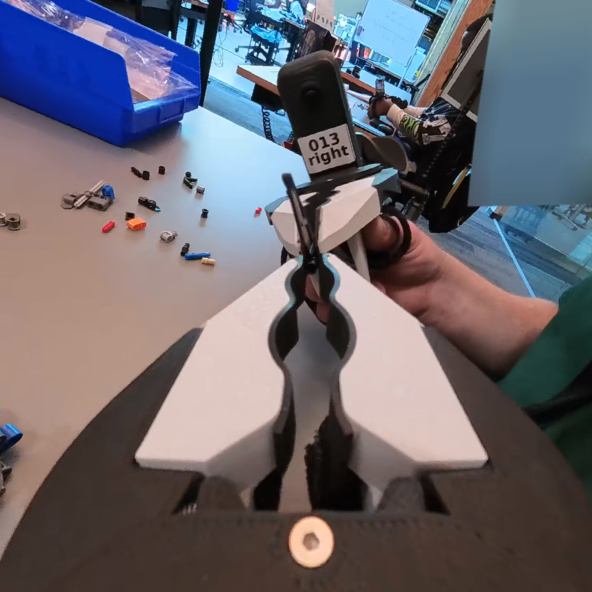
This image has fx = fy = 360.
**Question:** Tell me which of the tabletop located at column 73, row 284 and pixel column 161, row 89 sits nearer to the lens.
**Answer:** the tabletop located at column 73, row 284

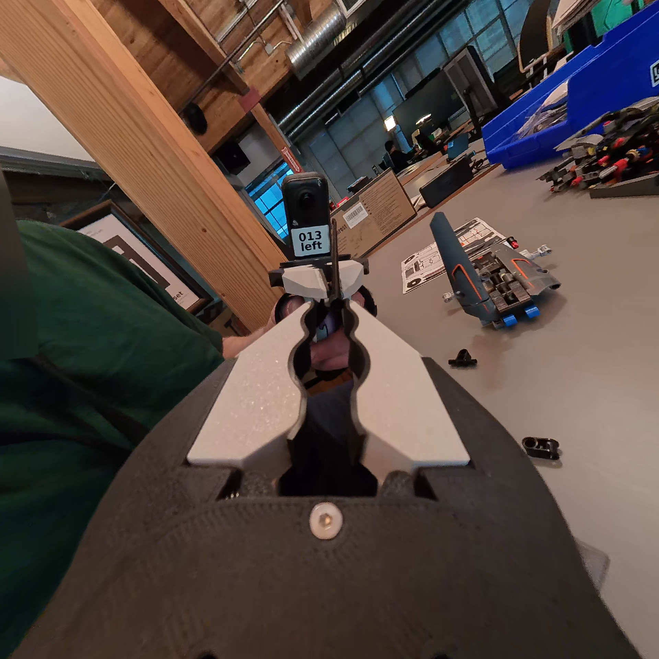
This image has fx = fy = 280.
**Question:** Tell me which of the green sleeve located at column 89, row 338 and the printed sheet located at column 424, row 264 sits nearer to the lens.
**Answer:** the green sleeve

